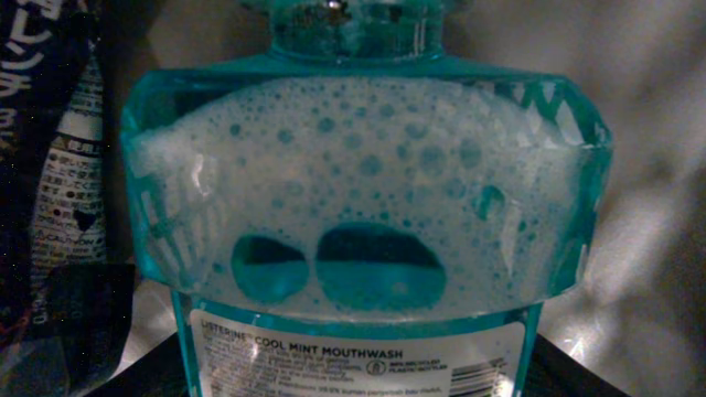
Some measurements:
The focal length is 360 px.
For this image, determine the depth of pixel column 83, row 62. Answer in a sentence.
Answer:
The depth of pixel column 83, row 62 is 6.8 centimeters.
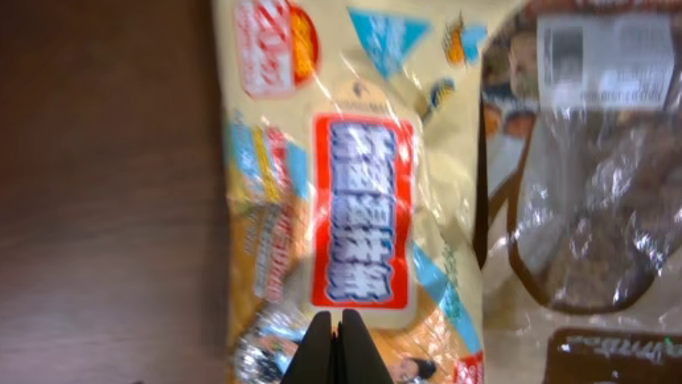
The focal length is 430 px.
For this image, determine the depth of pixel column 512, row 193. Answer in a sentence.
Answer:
The depth of pixel column 512, row 193 is 19.4 centimeters.
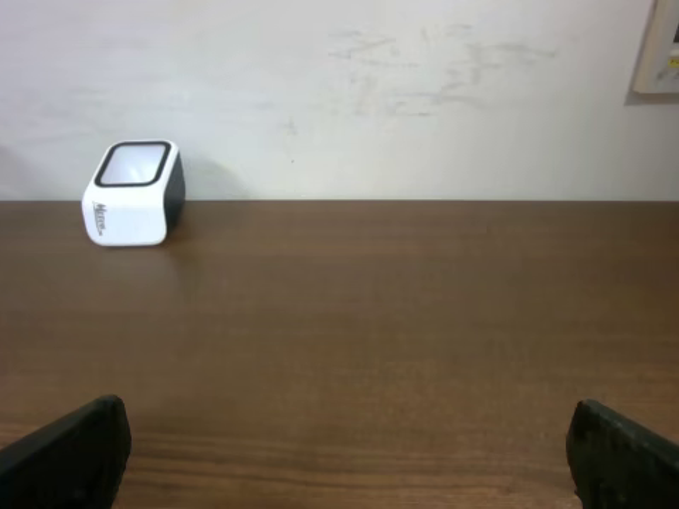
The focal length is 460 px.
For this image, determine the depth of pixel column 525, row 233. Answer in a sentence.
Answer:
The depth of pixel column 525, row 233 is 54.0 centimeters.
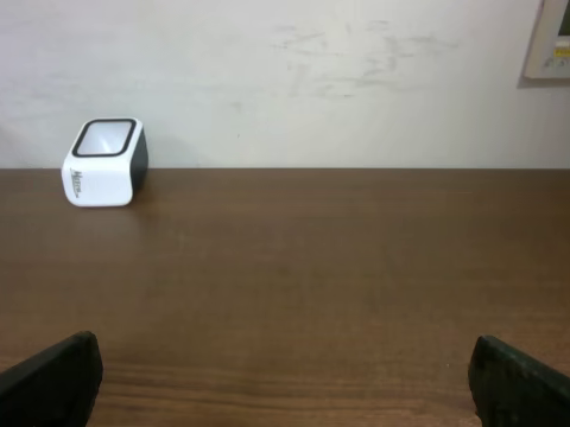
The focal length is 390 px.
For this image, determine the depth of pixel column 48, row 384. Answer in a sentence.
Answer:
The depth of pixel column 48, row 384 is 7.5 centimeters.
